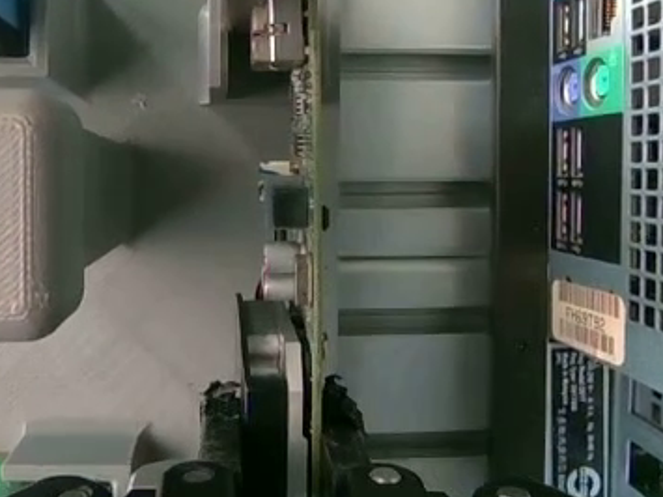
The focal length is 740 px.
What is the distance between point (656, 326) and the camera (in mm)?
173

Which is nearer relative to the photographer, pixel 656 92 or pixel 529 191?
pixel 656 92

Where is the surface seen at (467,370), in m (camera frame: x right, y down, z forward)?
(0.042, 0.038, 0.239)

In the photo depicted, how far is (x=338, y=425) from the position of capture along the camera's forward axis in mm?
142

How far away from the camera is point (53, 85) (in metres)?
0.184

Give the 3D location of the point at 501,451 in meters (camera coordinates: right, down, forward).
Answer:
(0.050, 0.060, 0.230)

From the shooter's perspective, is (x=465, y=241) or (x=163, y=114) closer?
(x=163, y=114)

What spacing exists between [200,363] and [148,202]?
51 mm

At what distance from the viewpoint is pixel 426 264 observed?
0.235 meters

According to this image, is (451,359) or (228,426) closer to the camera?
(228,426)

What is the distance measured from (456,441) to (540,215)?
7.6 cm

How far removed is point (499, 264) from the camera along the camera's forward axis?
22.3cm

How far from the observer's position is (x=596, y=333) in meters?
0.197

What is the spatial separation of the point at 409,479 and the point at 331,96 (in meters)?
0.139

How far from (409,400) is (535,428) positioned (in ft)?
0.121

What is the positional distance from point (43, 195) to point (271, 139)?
146 mm

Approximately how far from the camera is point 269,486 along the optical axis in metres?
0.139

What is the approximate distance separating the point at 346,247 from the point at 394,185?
2.4cm

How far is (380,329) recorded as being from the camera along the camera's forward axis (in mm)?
235

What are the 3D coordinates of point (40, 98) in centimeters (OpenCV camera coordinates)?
(-3.3, -1.7, 7.9)

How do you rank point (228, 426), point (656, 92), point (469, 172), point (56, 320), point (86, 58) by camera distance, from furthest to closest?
point (469, 172) → point (86, 58) → point (656, 92) → point (228, 426) → point (56, 320)

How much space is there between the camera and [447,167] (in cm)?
23.3

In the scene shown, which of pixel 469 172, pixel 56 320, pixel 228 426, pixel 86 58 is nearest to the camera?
pixel 56 320
